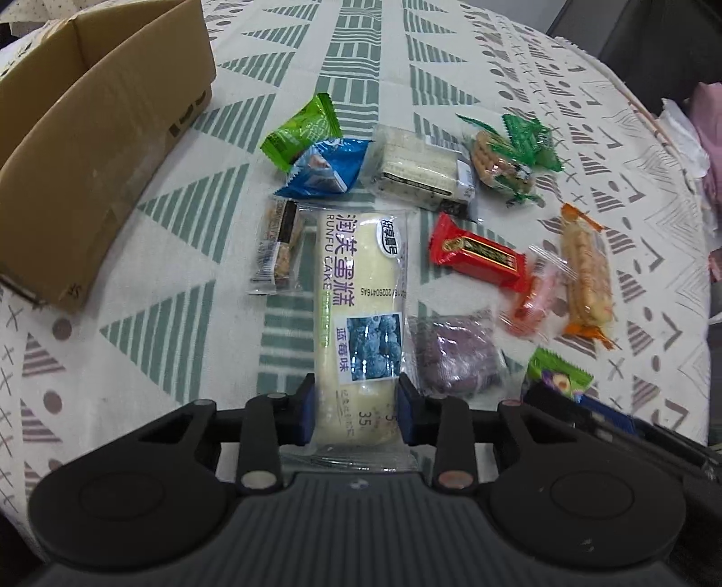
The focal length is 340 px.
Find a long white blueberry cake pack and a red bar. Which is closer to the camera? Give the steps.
Long white blueberry cake pack: at (357, 280), depth ~ 14.7 cm
Red bar: at (479, 258), depth ~ 18.4 cm
Compare the depths: 14.7 < 18.4
Closer: long white blueberry cake pack
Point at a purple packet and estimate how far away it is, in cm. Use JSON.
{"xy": [451, 357], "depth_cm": 16.2}
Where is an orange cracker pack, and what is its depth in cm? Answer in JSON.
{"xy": [585, 274], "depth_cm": 18.9}
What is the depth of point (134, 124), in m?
0.135
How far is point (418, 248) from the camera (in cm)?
19.6
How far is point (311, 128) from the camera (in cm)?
18.1
